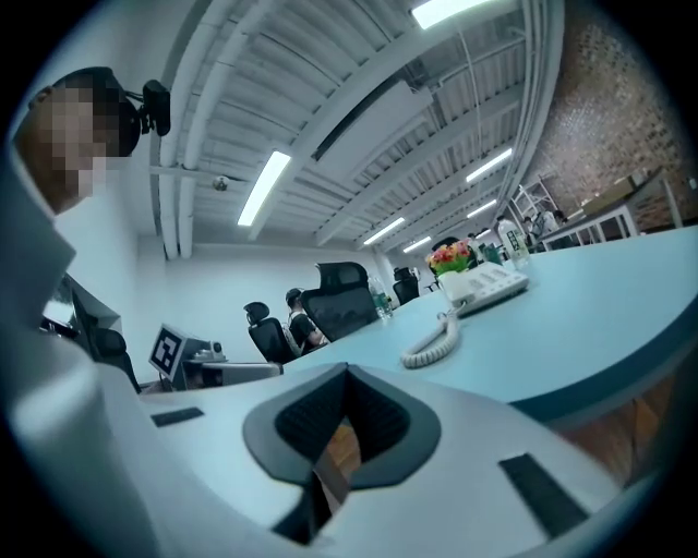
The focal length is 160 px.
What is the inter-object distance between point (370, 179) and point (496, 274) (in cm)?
317.0

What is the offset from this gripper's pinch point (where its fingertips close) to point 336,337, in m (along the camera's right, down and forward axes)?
(-0.047, 0.189, 0.565)

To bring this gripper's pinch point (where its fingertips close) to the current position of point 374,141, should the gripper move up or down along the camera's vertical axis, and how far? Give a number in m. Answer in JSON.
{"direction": "up", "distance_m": 1.829}

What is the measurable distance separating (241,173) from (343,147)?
1.433m

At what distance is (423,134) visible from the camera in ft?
6.760

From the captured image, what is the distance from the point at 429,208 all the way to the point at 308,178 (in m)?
3.866

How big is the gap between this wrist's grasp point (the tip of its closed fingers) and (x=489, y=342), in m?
0.177

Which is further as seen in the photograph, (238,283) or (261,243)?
(261,243)

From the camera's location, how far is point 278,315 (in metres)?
2.916

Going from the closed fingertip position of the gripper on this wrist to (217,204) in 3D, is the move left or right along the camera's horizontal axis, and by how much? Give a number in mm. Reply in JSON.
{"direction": "left", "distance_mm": 2080}

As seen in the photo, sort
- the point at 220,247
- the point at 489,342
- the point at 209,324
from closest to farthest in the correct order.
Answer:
the point at 489,342
the point at 209,324
the point at 220,247

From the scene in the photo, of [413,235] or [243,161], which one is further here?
[413,235]

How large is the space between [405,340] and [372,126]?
89.87 inches

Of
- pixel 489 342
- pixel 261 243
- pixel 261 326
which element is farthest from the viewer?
pixel 261 243

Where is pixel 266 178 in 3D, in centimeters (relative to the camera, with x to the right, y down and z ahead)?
(-87.8, -108.2, 148.3)

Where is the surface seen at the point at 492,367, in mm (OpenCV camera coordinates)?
(132, 81, 113)

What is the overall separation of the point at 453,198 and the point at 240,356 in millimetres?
6464

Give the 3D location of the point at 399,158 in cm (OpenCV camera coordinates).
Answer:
(90.0, -217.5, 249.7)

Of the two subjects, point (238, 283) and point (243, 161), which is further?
point (238, 283)

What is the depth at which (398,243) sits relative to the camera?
16.962 feet

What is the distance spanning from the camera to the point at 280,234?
135.33 inches

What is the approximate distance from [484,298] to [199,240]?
11.331 ft

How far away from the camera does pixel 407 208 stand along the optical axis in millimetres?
4049

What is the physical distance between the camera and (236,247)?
8.944ft

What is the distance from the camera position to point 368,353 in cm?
32.6

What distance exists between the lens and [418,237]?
16.597 ft

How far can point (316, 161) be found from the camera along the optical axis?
6.027ft
